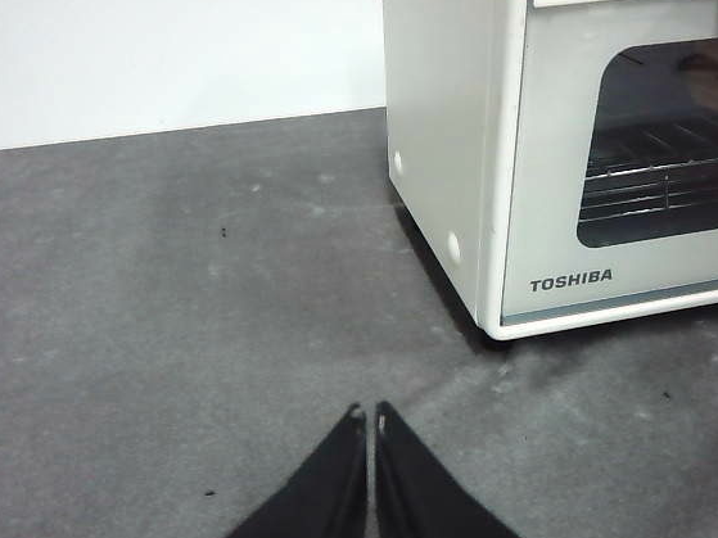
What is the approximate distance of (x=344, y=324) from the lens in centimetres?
34.9

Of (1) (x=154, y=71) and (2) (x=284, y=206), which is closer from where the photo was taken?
(2) (x=284, y=206)

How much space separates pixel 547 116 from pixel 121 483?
239 millimetres

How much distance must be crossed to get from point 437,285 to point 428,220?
46mm

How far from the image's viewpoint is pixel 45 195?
54.7 cm

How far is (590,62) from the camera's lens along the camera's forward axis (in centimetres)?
22.1

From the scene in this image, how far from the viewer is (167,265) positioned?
423 mm

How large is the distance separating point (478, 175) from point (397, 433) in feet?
0.57

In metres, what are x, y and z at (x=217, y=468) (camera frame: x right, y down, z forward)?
(-0.063, 0.090, 0.263)

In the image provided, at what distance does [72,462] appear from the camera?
27.2cm

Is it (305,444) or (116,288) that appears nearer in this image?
(305,444)

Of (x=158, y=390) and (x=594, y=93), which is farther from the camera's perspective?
(x=158, y=390)

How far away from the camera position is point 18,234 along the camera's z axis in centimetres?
48.1

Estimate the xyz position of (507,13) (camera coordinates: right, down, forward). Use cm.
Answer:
(5.2, -9.0, 20.7)

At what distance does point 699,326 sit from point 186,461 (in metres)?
0.28

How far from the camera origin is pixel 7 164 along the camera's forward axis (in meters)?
0.63

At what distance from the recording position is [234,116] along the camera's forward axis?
0.69 metres

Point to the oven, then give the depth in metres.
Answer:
[567, 163], 0.243 metres
